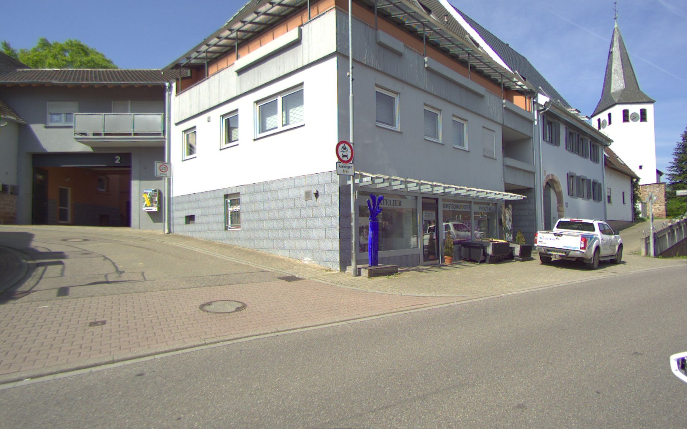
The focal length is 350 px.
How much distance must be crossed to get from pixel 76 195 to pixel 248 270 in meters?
18.0

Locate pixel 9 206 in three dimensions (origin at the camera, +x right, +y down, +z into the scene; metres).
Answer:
(-15.43, -0.45, 16.14)

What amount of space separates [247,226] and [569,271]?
10.7 meters

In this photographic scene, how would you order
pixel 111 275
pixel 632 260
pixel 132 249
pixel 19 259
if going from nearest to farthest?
pixel 111 275 < pixel 19 259 < pixel 132 249 < pixel 632 260

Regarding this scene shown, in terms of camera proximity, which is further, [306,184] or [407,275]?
[306,184]

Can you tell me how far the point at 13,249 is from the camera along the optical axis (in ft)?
30.9

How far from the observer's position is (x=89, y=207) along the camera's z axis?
21.6m

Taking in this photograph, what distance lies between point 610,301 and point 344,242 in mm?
5939

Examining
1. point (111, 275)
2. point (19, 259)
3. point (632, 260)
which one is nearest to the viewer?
point (111, 275)

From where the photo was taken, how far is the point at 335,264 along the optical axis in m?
9.63

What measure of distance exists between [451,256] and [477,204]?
3516mm

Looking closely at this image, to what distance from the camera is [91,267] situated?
8210 millimetres

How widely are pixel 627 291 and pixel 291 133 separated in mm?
9445

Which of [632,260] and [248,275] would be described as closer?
[248,275]

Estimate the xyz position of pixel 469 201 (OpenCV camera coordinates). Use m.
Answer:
(5.10, -0.62, 14.57)

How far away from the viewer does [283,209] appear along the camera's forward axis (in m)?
11.0

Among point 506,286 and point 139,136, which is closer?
point 506,286

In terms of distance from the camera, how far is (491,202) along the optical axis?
1648 centimetres

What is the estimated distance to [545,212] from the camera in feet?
71.3

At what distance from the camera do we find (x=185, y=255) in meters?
10.4

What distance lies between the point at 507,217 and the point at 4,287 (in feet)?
54.9

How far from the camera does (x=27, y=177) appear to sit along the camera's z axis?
16766 millimetres

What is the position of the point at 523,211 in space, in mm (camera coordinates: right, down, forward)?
(9797, -275, 19440)
